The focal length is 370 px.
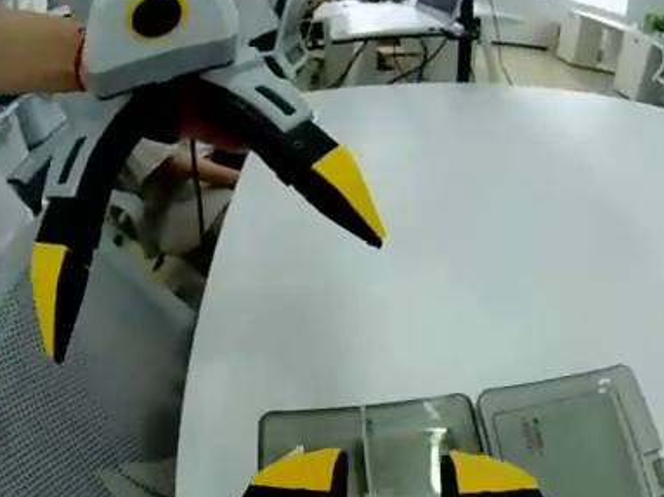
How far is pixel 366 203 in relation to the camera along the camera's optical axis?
163mm

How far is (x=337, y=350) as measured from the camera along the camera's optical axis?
0.844 ft

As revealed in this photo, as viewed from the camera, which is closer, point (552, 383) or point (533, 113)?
point (552, 383)

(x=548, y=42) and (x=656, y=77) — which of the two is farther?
(x=548, y=42)

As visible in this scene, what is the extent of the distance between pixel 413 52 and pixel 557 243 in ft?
11.663

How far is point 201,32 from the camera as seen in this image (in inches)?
5.60

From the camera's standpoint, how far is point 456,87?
633 mm

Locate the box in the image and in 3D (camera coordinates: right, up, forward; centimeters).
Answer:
(359, 447), at (1.4, -12.1, 20.0)

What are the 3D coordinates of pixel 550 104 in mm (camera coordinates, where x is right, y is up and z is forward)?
(391, 285, 561)

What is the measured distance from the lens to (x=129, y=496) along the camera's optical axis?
18.1cm

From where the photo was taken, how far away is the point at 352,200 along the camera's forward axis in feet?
0.530

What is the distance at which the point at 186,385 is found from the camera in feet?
0.832

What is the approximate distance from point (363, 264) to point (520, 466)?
0.681 feet

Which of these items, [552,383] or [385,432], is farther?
[385,432]

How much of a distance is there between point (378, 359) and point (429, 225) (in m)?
0.150

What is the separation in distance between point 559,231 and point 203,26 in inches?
13.55

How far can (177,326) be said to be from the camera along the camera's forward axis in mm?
286

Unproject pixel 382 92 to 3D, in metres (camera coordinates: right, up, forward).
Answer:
(0.082, 0.288, 0.628)
